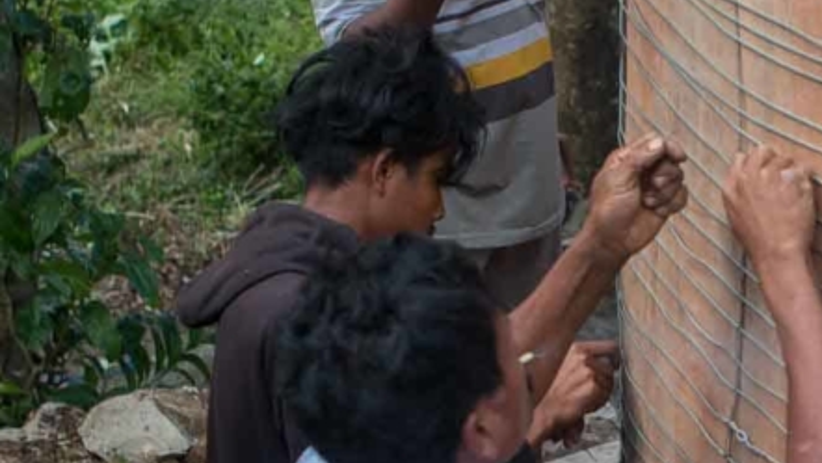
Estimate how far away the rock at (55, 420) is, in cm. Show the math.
Opposite edges: (23, 424), (81, 419)
Real span ≈ 13.6 cm
Apparent span = √((81 − 23)² + (424 − 419)²) = 58 px
Focal length ≈ 1830 px
Distance = focal length × real span / apparent span = 1830 × 13.6 / 58 = 429.1 cm
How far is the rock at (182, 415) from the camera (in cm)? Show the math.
Opposite edges: (193, 387), (193, 443)
Real span ≈ 13.7 cm
Apparent span = 443 − 387 = 56 px
Distance = focal length × real span / apparent span = 1830 × 13.7 / 56 = 447.7 cm
